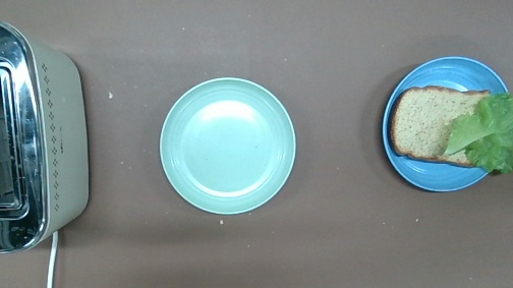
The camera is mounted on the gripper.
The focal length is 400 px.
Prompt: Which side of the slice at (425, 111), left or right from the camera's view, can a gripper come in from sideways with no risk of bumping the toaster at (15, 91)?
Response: Right

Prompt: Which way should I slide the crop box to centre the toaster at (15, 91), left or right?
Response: Left

